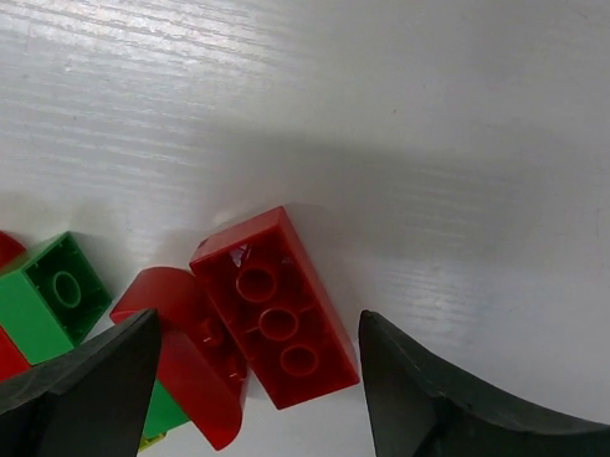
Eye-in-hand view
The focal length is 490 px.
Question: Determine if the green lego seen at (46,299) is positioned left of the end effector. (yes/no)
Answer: Yes.

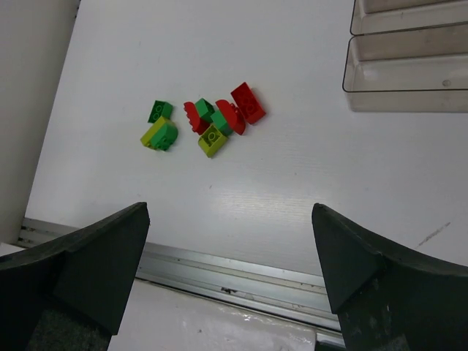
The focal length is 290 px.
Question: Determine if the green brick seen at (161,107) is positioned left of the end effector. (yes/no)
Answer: Yes.

